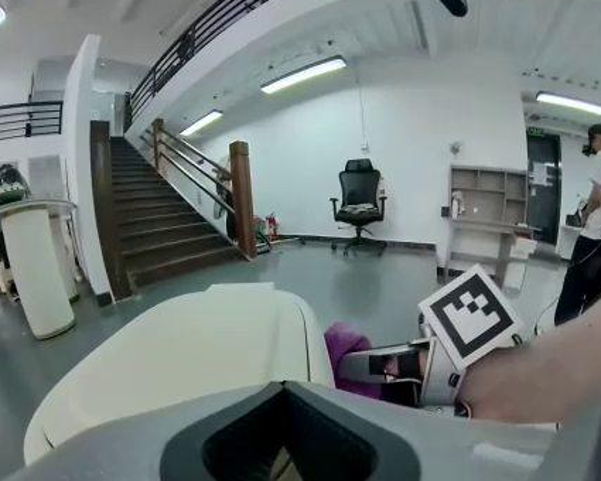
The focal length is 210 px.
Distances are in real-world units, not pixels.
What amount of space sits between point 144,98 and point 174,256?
412.2 cm

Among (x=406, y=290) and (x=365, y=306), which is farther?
(x=406, y=290)

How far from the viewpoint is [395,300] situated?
116.4cm

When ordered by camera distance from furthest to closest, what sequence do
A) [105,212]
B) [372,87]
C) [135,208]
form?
[372,87], [135,208], [105,212]

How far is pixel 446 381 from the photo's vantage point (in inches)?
5.29

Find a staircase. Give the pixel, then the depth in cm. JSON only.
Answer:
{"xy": [159, 225], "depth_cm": 212.6}

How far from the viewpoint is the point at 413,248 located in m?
2.535

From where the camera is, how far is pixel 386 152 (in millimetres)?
2562

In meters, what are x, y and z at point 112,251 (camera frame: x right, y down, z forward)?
(-1.299, 0.026, 1.187)

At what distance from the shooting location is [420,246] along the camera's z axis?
2.490 m

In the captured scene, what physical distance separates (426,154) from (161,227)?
311.5 cm

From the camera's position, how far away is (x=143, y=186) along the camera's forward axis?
2.660 m

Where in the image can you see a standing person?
(598, 231)

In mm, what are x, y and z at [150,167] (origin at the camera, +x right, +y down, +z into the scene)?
(-2539, -1348, 3206)

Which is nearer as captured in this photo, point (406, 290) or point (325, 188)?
point (406, 290)

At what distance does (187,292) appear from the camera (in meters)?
1.407

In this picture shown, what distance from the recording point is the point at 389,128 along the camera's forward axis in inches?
98.14

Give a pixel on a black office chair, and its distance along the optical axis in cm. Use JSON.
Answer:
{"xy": [359, 188], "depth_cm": 267.8}

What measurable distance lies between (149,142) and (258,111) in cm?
214.6

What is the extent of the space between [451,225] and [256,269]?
218.2 centimetres
